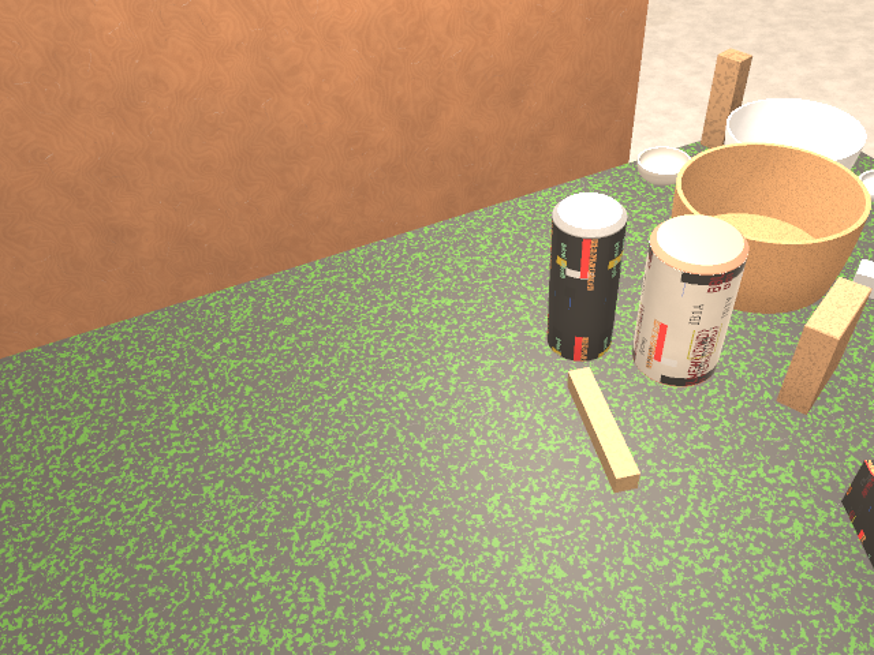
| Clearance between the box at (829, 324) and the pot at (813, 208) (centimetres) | 4.1 cm |
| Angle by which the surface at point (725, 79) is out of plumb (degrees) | 0 degrees |
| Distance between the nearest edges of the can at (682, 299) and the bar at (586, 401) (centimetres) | 4.1 cm |
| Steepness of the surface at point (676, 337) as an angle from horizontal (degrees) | 90 degrees |
